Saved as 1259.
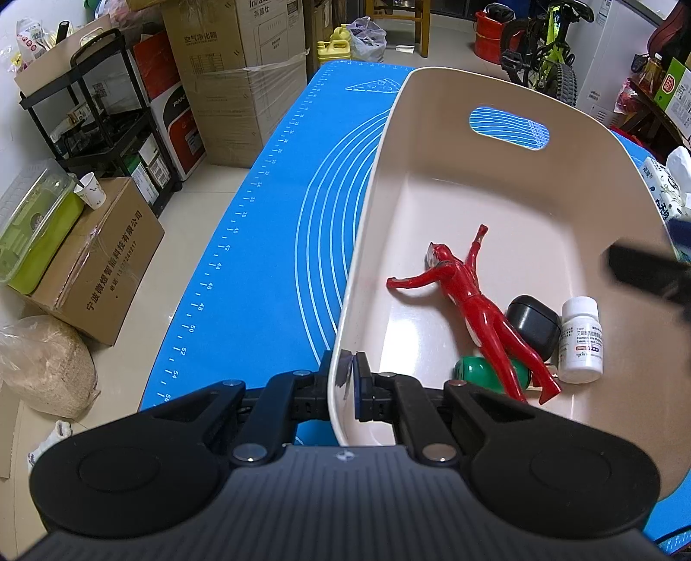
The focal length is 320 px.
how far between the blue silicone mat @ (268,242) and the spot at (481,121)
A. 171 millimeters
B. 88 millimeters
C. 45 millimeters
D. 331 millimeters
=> D. 331 millimeters
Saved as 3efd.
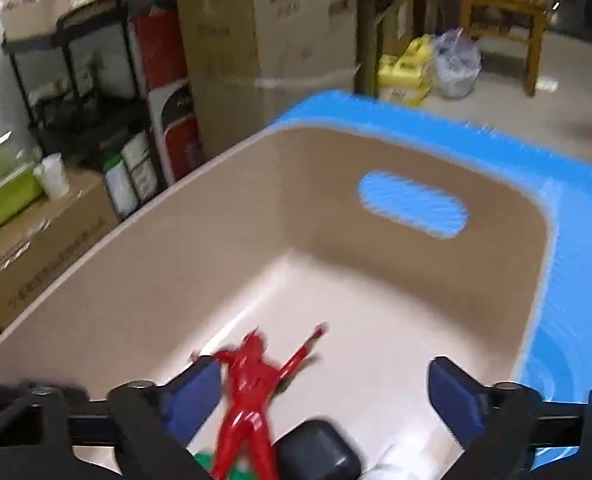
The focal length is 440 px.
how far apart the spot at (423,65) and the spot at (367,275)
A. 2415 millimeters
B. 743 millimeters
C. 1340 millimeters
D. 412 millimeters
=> C. 1340 millimeters
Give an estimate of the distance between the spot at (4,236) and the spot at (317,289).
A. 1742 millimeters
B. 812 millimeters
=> B. 812 millimeters
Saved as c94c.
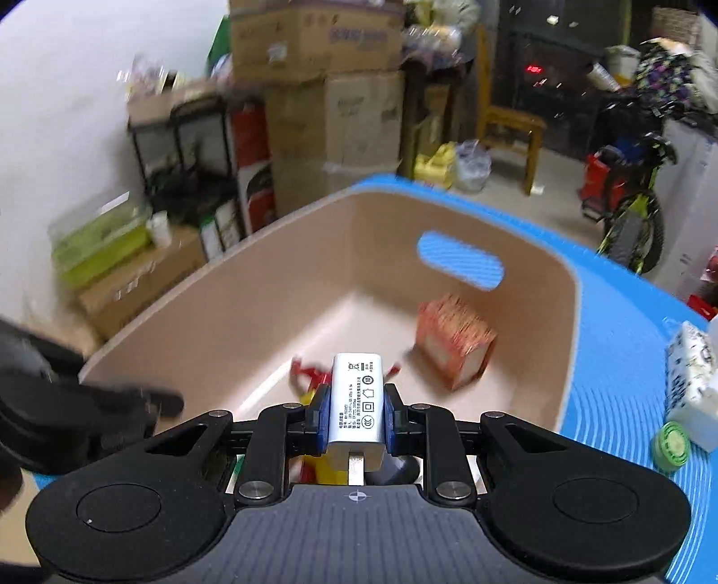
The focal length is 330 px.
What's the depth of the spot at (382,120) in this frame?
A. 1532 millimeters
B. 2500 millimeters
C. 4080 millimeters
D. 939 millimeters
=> D. 939 millimeters
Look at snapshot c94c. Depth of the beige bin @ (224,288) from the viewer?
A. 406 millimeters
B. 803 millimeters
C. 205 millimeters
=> C. 205 millimeters
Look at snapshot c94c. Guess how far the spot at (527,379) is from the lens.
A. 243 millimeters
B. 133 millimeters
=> A. 243 millimeters
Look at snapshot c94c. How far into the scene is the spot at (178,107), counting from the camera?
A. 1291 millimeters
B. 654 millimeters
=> B. 654 millimeters
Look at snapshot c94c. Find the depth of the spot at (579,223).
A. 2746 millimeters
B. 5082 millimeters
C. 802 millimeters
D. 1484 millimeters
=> D. 1484 millimeters
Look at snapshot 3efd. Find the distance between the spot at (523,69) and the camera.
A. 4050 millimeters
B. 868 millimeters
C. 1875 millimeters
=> C. 1875 millimeters
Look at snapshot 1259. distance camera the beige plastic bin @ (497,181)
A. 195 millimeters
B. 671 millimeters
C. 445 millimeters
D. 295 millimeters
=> D. 295 millimeters
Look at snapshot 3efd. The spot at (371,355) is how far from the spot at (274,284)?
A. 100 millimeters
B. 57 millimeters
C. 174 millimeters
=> A. 100 millimeters
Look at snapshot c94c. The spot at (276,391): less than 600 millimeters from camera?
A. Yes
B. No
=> A. Yes
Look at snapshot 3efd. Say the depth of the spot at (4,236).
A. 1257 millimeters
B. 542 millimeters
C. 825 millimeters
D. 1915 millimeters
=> C. 825 millimeters
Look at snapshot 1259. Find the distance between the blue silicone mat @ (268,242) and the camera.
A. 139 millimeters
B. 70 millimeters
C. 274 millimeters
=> C. 274 millimeters
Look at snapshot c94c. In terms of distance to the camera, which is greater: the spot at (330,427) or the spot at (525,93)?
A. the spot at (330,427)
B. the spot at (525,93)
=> B. the spot at (525,93)
